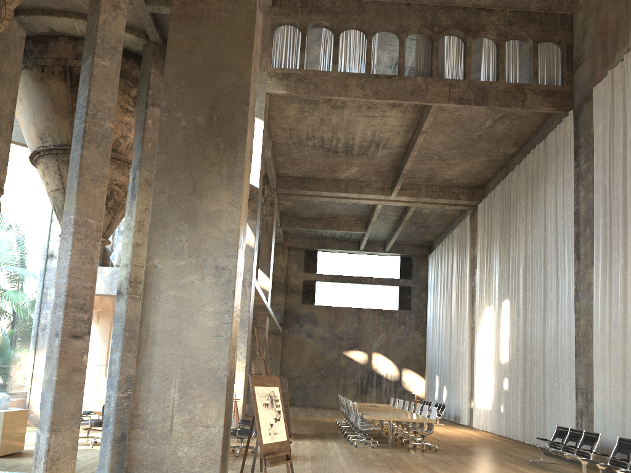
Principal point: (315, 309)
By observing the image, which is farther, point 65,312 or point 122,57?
point 122,57

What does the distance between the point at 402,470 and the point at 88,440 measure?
599cm

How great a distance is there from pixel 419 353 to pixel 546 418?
15.8m

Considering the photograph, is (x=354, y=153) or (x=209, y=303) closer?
(x=209, y=303)

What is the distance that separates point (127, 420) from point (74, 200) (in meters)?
3.13

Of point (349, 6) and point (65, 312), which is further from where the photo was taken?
point (349, 6)

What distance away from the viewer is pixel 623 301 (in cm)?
1094

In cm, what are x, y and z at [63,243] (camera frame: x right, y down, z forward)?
(-271, -71, 581)

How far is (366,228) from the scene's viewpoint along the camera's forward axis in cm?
2656

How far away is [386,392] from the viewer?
2970cm

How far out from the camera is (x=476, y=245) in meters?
21.8

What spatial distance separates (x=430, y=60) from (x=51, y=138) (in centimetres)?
1022

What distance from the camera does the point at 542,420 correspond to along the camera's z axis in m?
14.2

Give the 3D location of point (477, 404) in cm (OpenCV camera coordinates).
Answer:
(592, 345, 1974)

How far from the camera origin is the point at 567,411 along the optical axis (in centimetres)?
1311

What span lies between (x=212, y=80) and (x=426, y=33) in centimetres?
990

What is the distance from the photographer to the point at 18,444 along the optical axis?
8.99 metres

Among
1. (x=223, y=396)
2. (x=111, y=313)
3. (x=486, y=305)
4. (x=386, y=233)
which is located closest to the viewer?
(x=223, y=396)

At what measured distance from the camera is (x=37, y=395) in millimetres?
12942

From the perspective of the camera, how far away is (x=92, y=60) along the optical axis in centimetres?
594

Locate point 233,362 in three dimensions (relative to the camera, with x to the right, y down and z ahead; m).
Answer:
(-1.01, 0.65, 6.67)

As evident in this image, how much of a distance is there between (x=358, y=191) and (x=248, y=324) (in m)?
10.1

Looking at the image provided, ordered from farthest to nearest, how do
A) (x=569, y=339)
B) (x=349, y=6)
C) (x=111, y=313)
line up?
1. (x=111, y=313)
2. (x=349, y=6)
3. (x=569, y=339)
